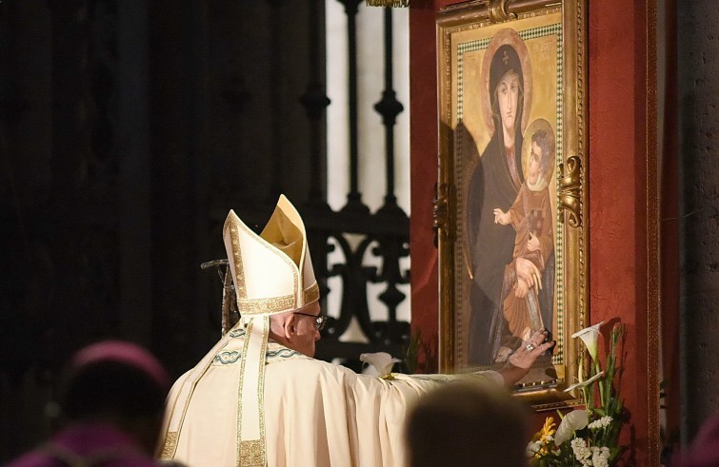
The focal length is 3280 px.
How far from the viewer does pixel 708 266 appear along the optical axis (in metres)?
13.5

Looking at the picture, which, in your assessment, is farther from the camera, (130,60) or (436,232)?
(130,60)

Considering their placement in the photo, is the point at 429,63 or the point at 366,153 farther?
the point at 366,153

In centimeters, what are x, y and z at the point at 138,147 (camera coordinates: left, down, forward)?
(130, -51, 1936)

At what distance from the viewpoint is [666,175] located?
46.1 ft

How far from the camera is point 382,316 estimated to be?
20655mm

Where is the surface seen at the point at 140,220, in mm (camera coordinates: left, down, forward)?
(1283, -78, 19211)

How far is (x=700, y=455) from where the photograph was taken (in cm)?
636

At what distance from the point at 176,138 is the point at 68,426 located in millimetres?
12883

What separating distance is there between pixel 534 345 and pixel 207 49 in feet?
20.9

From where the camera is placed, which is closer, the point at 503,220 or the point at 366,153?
the point at 503,220

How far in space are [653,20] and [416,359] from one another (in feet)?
9.52

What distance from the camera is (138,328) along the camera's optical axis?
18.8 m

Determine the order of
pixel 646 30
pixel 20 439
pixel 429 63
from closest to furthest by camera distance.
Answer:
pixel 646 30, pixel 429 63, pixel 20 439

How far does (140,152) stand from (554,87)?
19.8 ft

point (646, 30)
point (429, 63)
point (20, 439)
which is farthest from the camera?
point (20, 439)

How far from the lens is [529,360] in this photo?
1381 cm

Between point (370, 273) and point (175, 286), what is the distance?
176cm

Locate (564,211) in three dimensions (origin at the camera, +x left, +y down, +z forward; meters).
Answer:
(-0.84, -0.09, 13.50)

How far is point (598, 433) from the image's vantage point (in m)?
12.9

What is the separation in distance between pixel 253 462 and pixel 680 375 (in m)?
2.06

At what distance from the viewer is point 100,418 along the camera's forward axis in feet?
22.3

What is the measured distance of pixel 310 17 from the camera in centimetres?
2096
